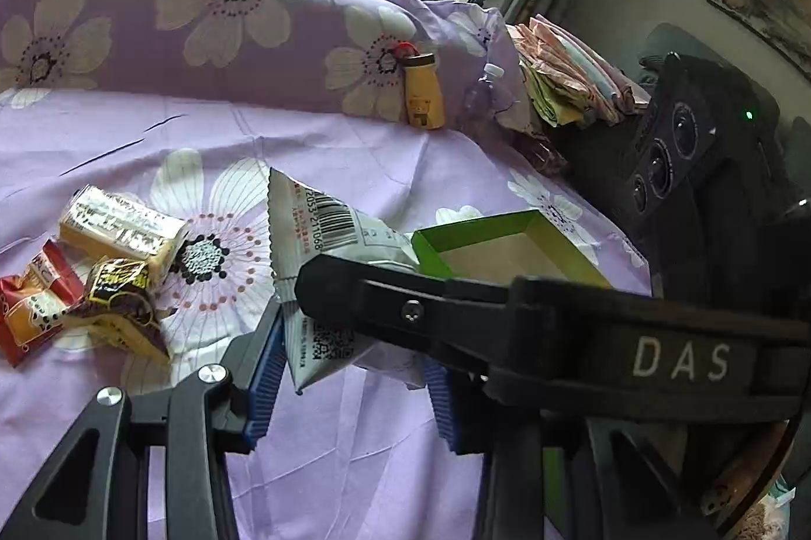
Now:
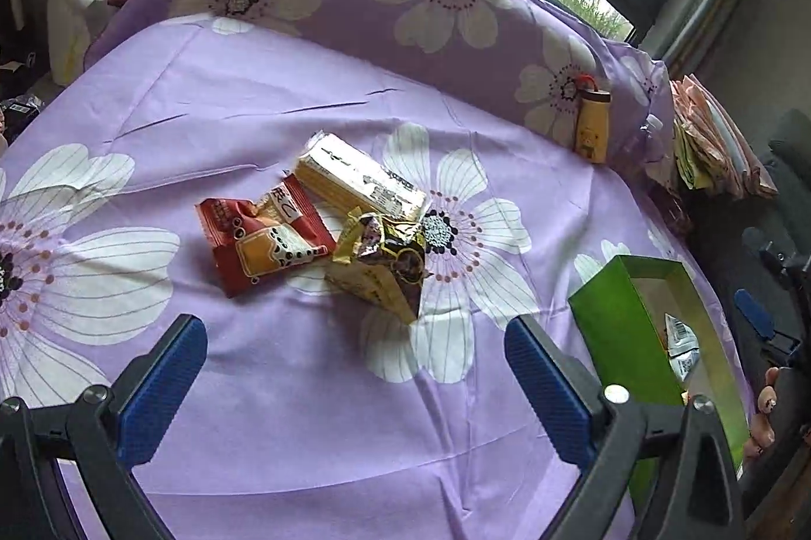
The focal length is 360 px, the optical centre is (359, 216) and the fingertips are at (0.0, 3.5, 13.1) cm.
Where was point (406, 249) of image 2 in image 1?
[119, 293]
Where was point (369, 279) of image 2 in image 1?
[107, 328]
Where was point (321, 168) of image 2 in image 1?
[76, 225]
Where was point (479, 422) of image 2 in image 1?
[265, 455]
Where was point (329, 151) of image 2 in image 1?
[86, 205]
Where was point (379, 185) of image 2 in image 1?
[130, 227]
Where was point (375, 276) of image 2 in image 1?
[113, 324]
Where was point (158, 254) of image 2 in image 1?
out of view
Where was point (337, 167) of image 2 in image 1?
[91, 220]
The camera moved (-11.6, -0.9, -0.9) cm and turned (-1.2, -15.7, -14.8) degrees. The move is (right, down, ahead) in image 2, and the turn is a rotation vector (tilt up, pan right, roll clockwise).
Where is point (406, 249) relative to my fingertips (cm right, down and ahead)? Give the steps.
Match in image 1: (119, 293)
Lens distortion: too large to triangulate
Depth by eye: about 20.3 cm
Right of the camera = (x - centre x) * depth / focal length = (406 - 359) * 20.3 / 360 = 2.7 cm
Down from the camera = (y - centre y) * depth / focal length = (249 - 216) * 20.3 / 360 = 1.9 cm
From the fingertips = (right, down, depth) - fingertips = (2.7, 1.9, 20.3) - (0.0, 3.5, 13.1) = (2.7, -1.6, 7.2) cm
Between the fingers? no
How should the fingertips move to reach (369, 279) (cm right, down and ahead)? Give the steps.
Match in image 1: (107, 328)
Lens distortion: too large to triangulate
Depth by eye: about 20.8 cm
Right of the camera = (x - centre x) * depth / focal length = (369 - 359) * 20.8 / 360 = 0.6 cm
Down from the camera = (y - centre y) * depth / focal length = (279 - 216) * 20.8 / 360 = 3.6 cm
From the fingertips = (right, down, depth) - fingertips = (0.6, 3.6, 20.8) - (0.0, 3.5, 13.1) = (0.6, 0.1, 7.7) cm
Between the fingers? no
